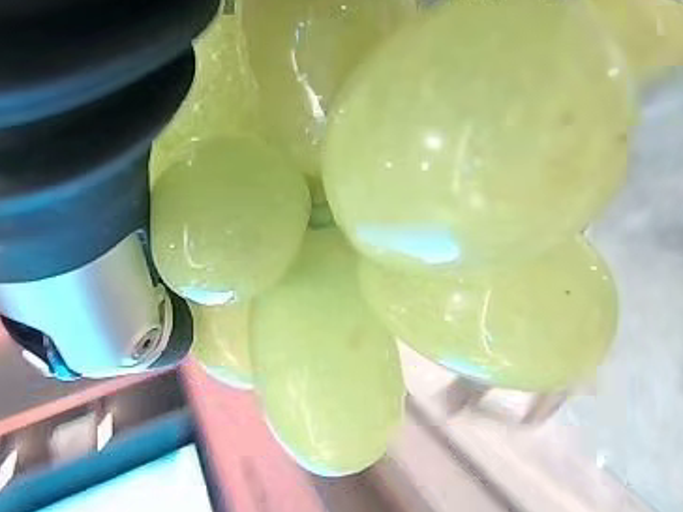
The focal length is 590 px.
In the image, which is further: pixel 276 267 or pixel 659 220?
pixel 659 220

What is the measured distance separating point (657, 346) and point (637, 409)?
0.096 meters

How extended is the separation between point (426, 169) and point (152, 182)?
0.146 feet

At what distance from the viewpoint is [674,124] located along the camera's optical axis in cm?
51.1

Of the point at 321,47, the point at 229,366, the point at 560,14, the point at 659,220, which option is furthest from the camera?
the point at 659,220

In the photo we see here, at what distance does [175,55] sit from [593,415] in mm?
766

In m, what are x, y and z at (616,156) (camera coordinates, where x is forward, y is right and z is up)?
(0.076, 0.036, 0.013)

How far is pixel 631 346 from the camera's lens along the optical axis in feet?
2.068

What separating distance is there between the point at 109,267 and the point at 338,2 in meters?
0.054

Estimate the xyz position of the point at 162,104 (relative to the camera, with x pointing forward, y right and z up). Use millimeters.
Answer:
(69, -21, 18)

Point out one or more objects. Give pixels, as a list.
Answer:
- grapes (406, 177)

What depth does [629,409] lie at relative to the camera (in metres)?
0.662

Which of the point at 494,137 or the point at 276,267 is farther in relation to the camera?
the point at 276,267

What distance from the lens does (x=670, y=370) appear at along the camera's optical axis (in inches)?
23.37

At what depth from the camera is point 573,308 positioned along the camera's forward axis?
9.0 cm

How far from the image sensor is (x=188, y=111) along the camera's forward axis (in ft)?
0.322

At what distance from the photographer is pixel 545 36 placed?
71 millimetres

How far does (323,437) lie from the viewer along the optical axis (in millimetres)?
99
